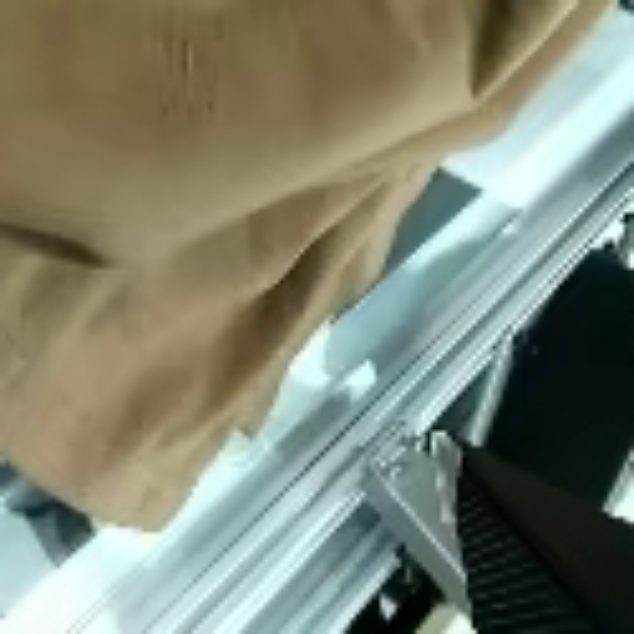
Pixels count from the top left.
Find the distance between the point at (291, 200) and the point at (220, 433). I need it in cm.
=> 8.0
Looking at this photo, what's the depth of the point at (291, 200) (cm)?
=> 31.0
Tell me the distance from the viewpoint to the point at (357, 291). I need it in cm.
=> 43.6
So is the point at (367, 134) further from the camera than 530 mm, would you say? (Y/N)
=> N
